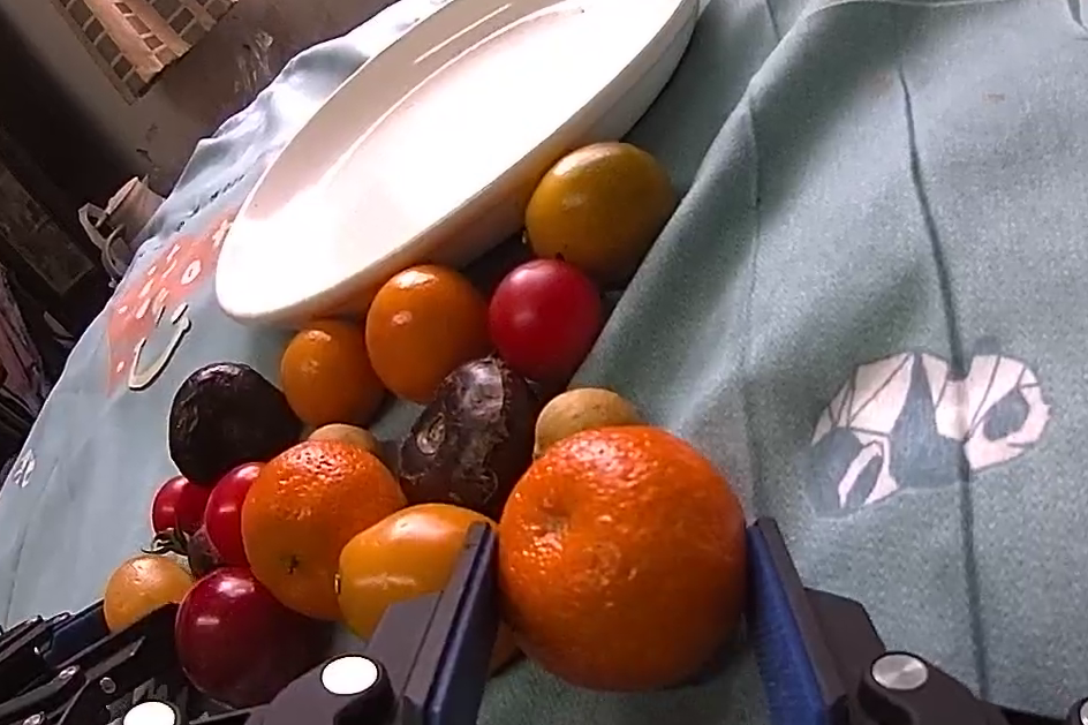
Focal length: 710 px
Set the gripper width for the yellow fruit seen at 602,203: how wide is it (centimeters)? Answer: 3.5 centimeters
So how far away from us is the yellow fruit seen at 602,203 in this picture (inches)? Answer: 7.2 inches
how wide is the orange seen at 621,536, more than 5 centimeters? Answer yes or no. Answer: no
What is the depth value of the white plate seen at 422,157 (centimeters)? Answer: 31.3 centimeters
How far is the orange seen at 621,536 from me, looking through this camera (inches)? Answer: 4.0 inches
